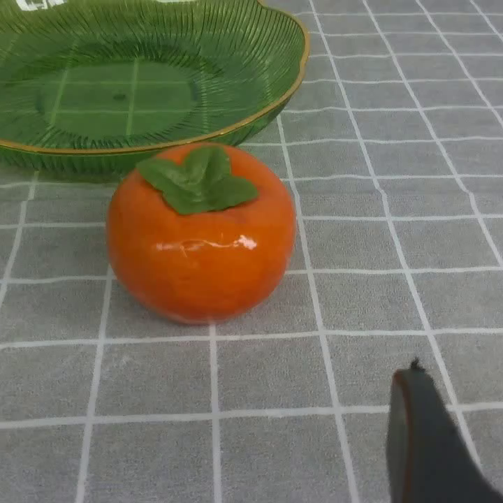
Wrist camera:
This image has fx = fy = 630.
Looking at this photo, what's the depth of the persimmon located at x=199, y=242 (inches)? 9.5 inches
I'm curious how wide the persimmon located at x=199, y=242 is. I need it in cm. 7.8 centimetres
